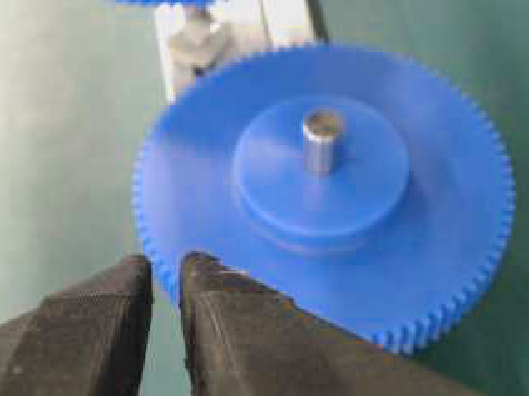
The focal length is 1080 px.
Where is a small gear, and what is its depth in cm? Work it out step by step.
Position in the image: (383, 238)
Endpoints: (144, 146), (510, 229)
Size in the image = √((510 - 144)² + (229 - 146)²) = 375 px
Real size ≈ 11.9 cm
Depth = focal length × real size / size in the image = 1080 × 11.9 / 375 = 34.3 cm
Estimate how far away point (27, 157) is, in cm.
42.5
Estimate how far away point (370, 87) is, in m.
0.364
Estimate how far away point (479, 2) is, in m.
0.449
